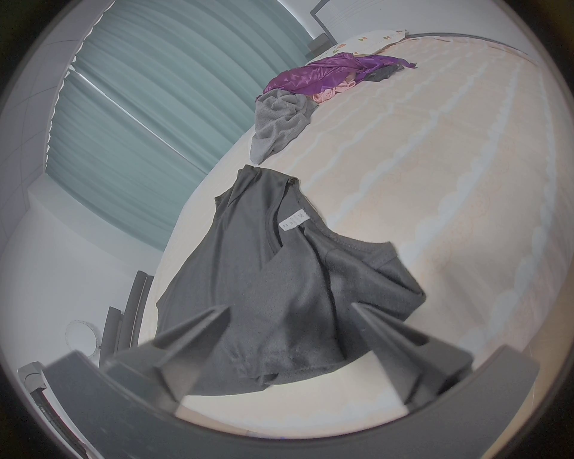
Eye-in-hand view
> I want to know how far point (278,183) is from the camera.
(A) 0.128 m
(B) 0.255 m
(B)
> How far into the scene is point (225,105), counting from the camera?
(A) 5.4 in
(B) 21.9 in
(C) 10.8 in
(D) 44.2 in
(D)
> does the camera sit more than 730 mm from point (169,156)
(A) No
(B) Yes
(B)
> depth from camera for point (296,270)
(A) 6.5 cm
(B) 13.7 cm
(B)
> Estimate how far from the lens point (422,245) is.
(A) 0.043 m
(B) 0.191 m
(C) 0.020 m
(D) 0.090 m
(D)
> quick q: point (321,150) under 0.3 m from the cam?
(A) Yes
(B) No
(A)
